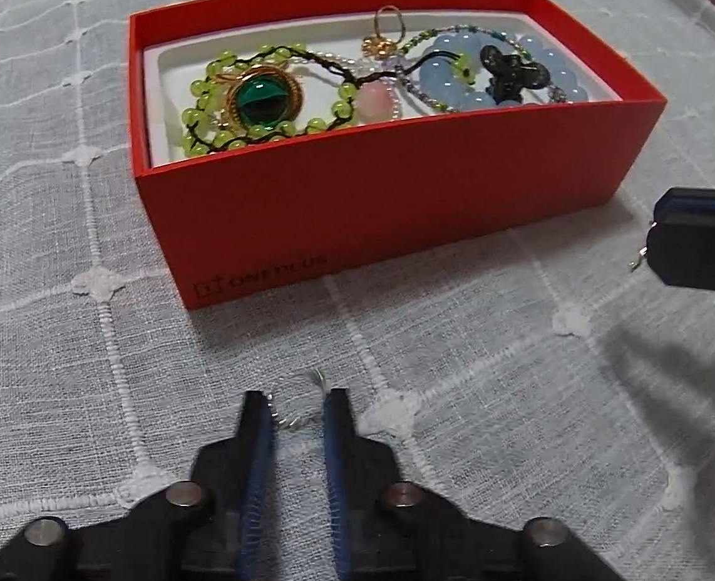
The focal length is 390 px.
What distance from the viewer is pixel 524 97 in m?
0.14

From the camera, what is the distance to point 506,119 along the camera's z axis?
11.0 cm

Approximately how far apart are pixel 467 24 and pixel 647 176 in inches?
4.62

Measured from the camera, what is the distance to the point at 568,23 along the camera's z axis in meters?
0.15

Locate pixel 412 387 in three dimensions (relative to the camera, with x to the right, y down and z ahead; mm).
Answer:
(16, 27, 124)

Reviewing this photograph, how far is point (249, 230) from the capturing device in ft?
0.36

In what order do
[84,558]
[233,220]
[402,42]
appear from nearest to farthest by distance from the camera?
[84,558], [233,220], [402,42]

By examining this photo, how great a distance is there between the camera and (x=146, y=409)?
4.31 inches

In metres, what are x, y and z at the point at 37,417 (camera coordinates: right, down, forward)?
(-0.089, 0.037, 0.101)

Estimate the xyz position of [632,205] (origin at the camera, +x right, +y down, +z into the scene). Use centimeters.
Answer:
(12.5, -3.6, 17.4)

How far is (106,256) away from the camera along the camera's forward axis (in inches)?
5.18

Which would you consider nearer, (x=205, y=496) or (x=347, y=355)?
(x=205, y=496)

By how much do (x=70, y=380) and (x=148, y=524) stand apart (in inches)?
2.57

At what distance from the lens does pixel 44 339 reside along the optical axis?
0.371 ft

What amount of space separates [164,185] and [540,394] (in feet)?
0.38

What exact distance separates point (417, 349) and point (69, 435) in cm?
10.3

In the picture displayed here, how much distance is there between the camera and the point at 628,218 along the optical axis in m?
0.17

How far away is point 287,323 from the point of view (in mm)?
130

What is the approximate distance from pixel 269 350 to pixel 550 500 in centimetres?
9.2

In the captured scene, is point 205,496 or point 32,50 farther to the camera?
point 32,50

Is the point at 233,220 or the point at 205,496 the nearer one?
the point at 205,496

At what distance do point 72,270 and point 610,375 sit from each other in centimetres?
18.1

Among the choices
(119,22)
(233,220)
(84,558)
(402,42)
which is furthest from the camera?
(119,22)
